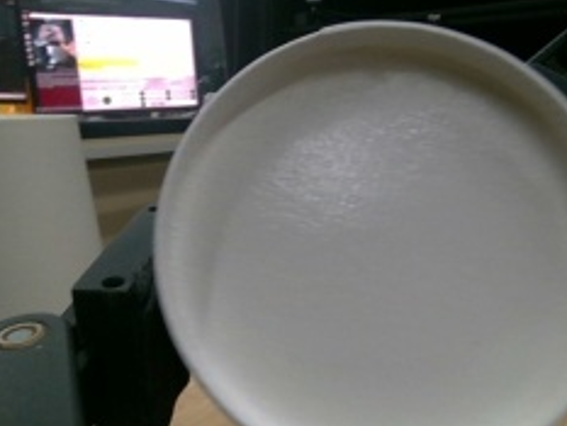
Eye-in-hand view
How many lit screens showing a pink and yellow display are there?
One
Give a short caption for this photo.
A close-up of a round white object beside dark gripper parts, with a lit screen behind.
Could you check if the cup at [395, 254] is closer to the camera than 3.4 cm? Reply YES or NO.
NO
What depth does the camera see the surface at [514, 310] at? (Unit: cm)
I'd estimate 6.9 cm.
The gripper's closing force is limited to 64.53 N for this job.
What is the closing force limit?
64.53 N
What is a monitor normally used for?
It is used to display images and information from a computer.
